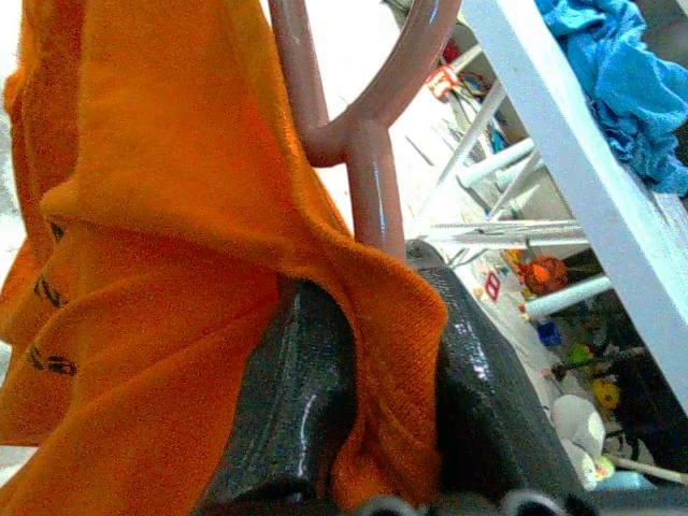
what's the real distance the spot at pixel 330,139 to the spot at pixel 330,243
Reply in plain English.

It comes to 1.8 cm.

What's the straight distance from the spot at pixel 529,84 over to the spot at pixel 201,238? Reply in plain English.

Roughly 50.2 cm.

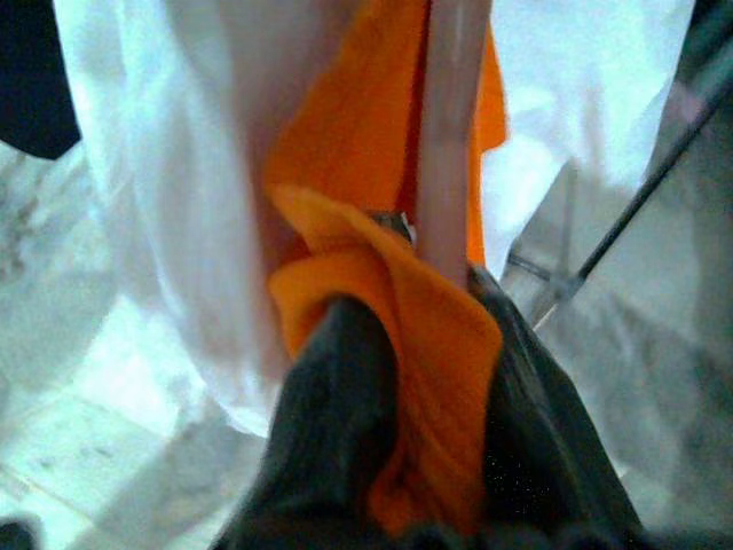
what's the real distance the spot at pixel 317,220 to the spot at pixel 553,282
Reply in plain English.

It comes to 87.5 cm.

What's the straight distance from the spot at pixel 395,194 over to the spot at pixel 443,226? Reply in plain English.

Roughly 1.7 cm.

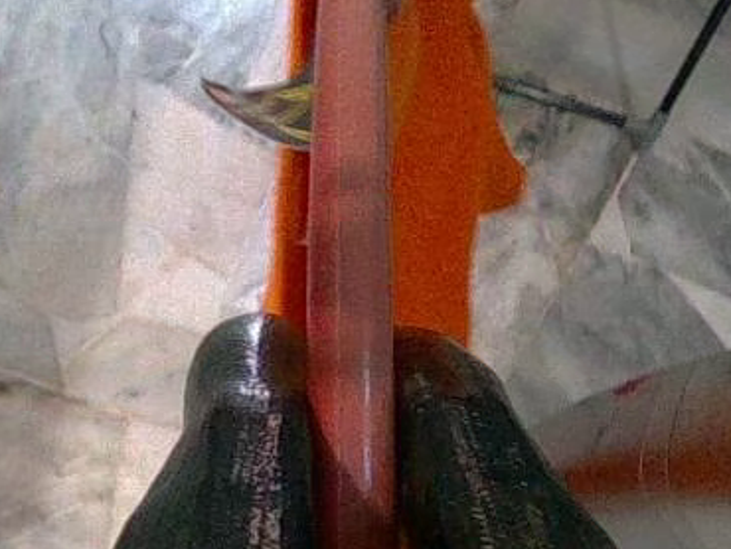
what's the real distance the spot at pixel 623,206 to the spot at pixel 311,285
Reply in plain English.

It comes to 118.4 cm.

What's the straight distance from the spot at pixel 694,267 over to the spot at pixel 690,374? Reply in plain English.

Roughly 90.7 cm.

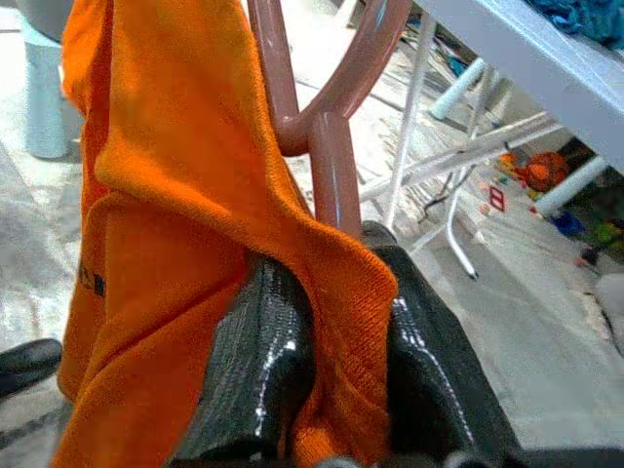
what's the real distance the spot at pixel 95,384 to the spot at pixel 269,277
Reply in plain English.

It comes to 7.5 cm.

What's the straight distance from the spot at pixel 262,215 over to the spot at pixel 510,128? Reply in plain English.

Roughly 74.2 cm.

